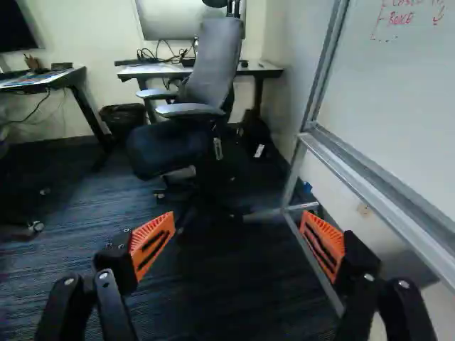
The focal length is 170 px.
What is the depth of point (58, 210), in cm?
118.0
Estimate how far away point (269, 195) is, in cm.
133.1
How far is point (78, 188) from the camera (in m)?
1.347
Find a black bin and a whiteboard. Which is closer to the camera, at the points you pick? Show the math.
Black bin: pixel (122, 117), depth ≈ 155.2 cm
Whiteboard: pixel (389, 99), depth ≈ 40.8 cm
Depths: 40.8 < 155.2
Closer to the camera: whiteboard
